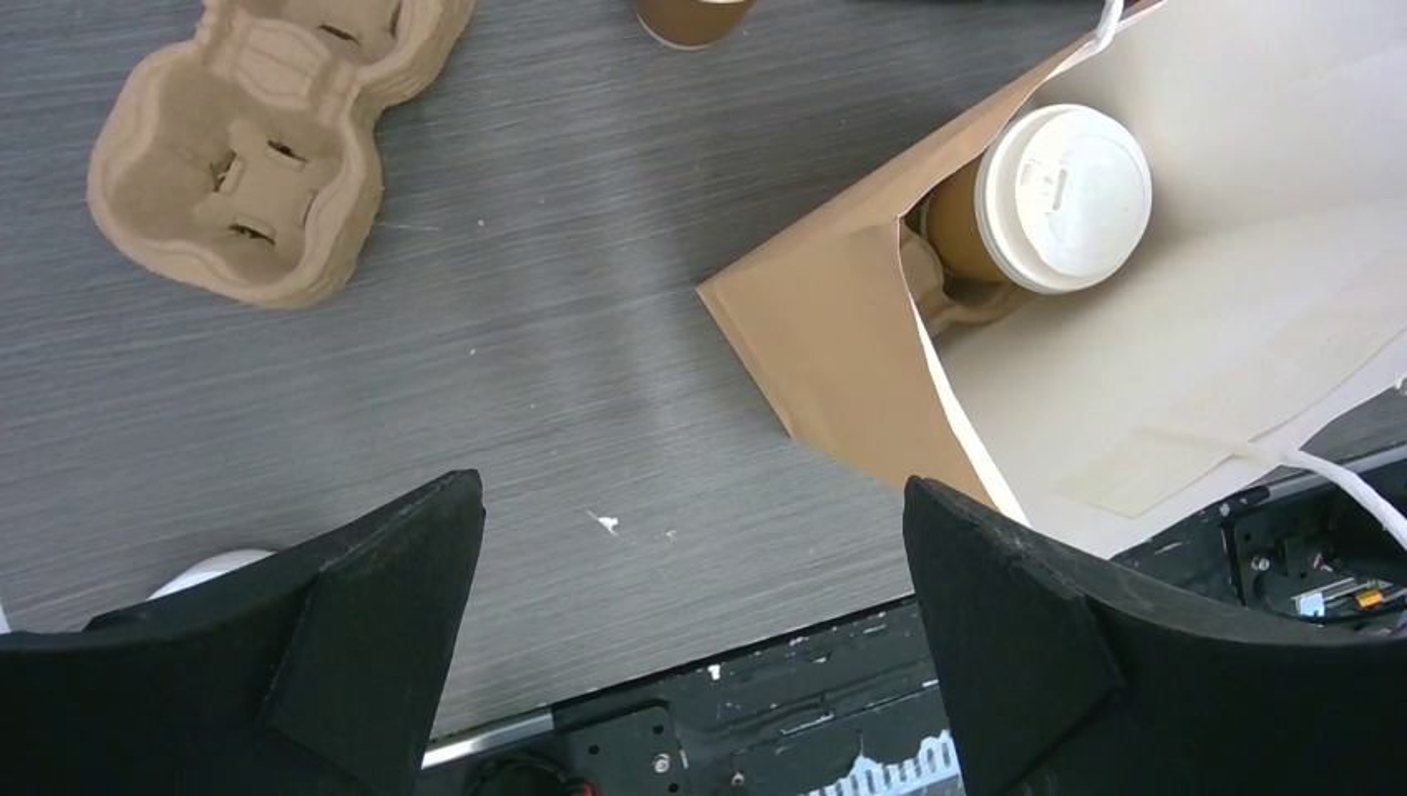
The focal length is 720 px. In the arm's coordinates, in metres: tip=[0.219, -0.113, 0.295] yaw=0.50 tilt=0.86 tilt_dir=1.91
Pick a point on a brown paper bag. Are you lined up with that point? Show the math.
Brown paper bag: at (1087, 410)
Spot straight below the gripper: (612, 420)
Error right in the picture ≈ 0.170 m
Error up in the picture ≈ 0.012 m
Picture right, in the arm's axes = (cos(yaw), sin(yaw)) = (cos(0.50), sin(0.50)) = (0.878, 0.479)
Picture up, in the arm's axes = (-sin(yaw), cos(yaw)) = (-0.479, 0.878)
Move = error right × picture right + error up × picture up = 0.170 × (0.878, 0.479) + 0.012 × (-0.479, 0.878) = (0.144, 0.092) m
New position = tip + move = (0.219, -0.113) + (0.144, 0.092) = (0.363, -0.021) m
Distance to move = √(0.144² + 0.092²) = 0.171 m
Lined up (within 0.02 m)? 0.171 ≥ 0.02, so no
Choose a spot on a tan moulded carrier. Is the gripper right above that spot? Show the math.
Tan moulded carrier: at (236, 161)
Spot straight below the gripper: (612, 420)
Error right in the picture ≈ -0.187 m
Error up in the picture ≈ 0.132 m
Picture right, in the arm's axes = (cos(yaw), sin(yaw)) = (cos(0.50), sin(0.50)) = (0.878, 0.479)
Picture up, in the arm's axes = (-sin(yaw), cos(yaw)) = (-0.479, 0.878)
Move = error right × picture right + error up × picture up = -0.187 × (0.878, 0.479) + 0.132 × (-0.479, 0.878) = (-0.227, 0.026) m
New position = tip + move = (0.219, -0.113) + (-0.227, 0.026) = (-0.008, -0.087) m
Distance to move = √((-0.227)² + 0.026²) = 0.228 m
Lined up (within 0.02 m)? 0.228 ≥ 0.02, so no
